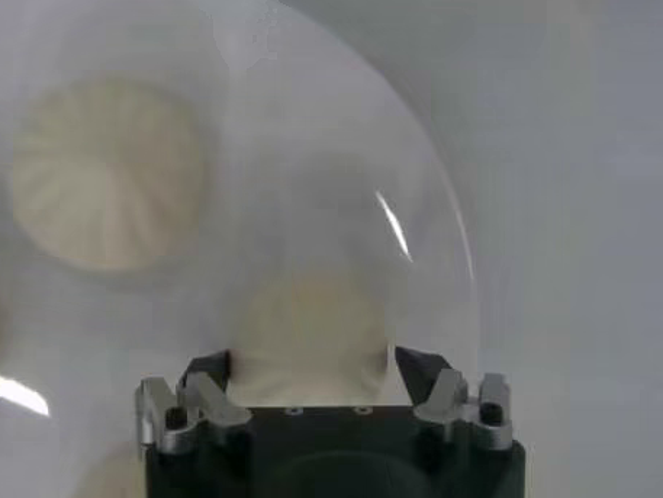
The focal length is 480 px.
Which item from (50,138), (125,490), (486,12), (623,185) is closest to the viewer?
(50,138)

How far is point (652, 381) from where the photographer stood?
1.074 feet

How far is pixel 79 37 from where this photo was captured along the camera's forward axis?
0.194 metres

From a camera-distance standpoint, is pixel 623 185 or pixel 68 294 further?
pixel 623 185

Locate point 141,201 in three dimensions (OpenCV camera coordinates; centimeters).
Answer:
(-8.7, -2.2, 21.4)

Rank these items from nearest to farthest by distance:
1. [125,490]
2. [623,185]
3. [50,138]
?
1. [50,138]
2. [125,490]
3. [623,185]

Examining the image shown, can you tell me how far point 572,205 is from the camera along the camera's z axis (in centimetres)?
30.0

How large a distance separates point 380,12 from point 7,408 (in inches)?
10.28

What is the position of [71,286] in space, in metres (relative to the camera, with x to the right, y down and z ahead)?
(-0.116, 0.017, 0.206)

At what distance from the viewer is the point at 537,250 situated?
0.959 feet

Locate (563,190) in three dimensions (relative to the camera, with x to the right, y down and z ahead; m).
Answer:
(0.138, -0.035, 0.297)

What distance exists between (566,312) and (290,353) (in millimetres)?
178

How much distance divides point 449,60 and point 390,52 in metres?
0.035

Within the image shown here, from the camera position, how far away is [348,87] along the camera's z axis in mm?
228

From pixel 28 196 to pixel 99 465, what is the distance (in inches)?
4.93

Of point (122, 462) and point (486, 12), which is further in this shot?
point (486, 12)

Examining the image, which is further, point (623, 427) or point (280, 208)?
point (623, 427)

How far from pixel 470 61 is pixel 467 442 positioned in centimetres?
20.7

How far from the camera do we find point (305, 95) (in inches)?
8.94

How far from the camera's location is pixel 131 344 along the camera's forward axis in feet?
0.707

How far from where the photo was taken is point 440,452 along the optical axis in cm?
14.4

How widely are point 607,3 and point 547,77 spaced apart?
64 millimetres

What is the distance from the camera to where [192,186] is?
0.727 feet
